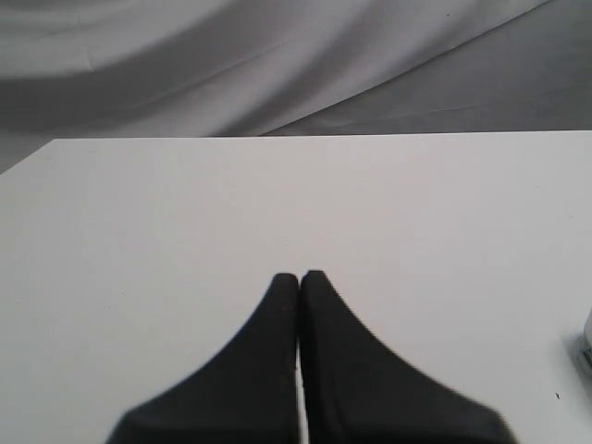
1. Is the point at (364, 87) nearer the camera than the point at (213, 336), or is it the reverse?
the point at (213, 336)
